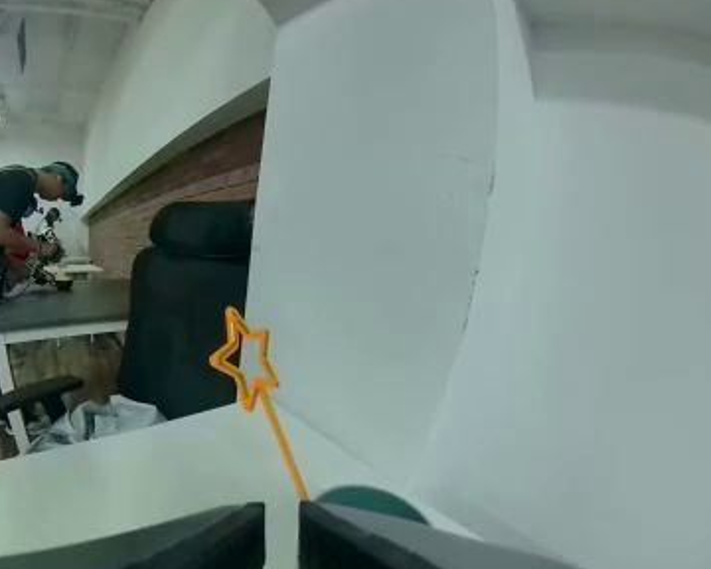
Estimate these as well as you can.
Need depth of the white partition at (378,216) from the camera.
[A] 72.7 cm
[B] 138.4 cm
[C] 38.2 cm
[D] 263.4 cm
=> C
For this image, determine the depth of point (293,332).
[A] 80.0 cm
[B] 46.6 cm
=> B
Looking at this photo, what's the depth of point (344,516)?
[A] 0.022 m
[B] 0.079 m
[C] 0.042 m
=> B
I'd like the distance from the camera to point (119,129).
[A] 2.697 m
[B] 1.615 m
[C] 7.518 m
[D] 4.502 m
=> B
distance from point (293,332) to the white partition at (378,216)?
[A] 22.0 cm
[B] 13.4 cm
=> A
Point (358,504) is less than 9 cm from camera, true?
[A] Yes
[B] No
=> B
